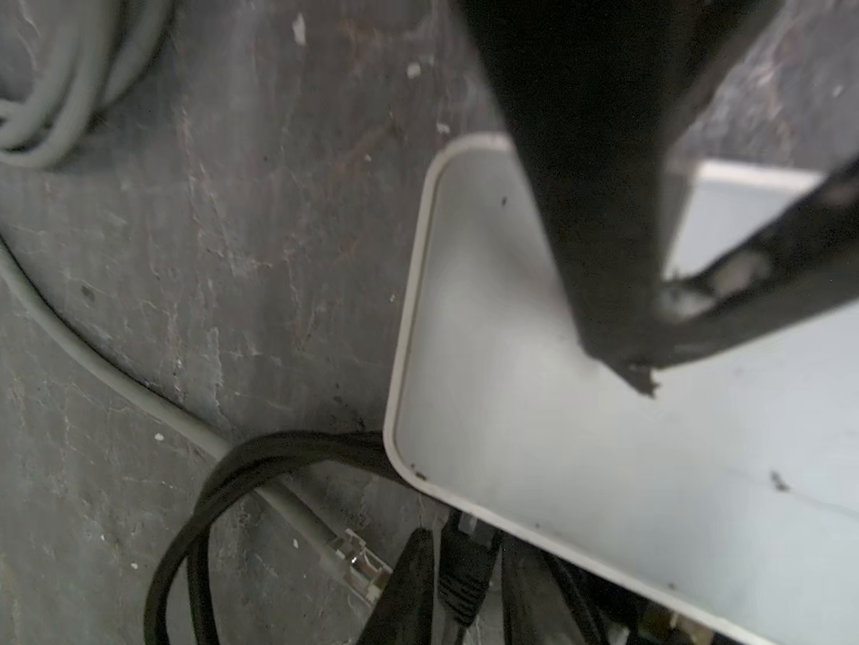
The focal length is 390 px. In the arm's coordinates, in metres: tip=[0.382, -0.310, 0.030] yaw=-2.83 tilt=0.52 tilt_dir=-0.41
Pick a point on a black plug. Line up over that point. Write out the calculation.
Black plug: at (465, 584)
Spot straight below the gripper: (463, 557)
Error right in the image: about 0.001 m
Error up in the image: about -0.006 m
Image right, in the arm's axes = (cos(yaw), sin(yaw)) = (cos(-2.83), sin(-2.83)) = (-0.952, -0.307)
Image up, in the arm's axes = (-sin(yaw), cos(yaw)) = (0.307, -0.952)
Move = error right * image right + error up * image up = 0.001 * (-0.952, -0.307) + (-0.006) * (0.307, -0.952) = (-0.003, 0.005) m
New position = tip + move = (0.382, -0.310) + (-0.003, 0.005) = (0.379, -0.305) m
Length of the move = sqrt((-0.003)^2 + 0.005^2) = 0.006 m
Lined up already (within 0.02 m)? 0.006 < 0.02, so yes
